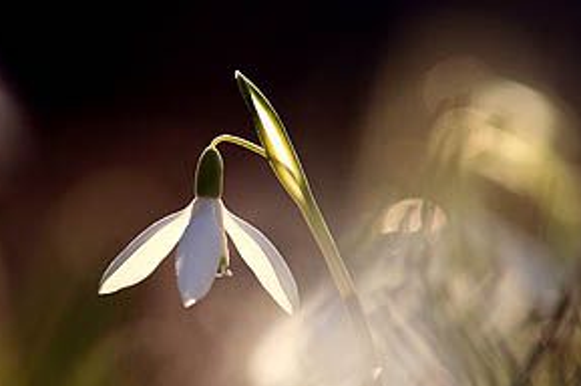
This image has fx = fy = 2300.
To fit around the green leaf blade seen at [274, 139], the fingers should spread 5 mm.
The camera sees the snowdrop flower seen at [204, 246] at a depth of 423 mm.
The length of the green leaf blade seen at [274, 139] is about 26 mm.
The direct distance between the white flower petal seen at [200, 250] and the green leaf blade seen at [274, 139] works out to 28 mm.
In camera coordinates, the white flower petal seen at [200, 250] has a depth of 422 mm.
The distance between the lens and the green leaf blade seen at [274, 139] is 434 mm.
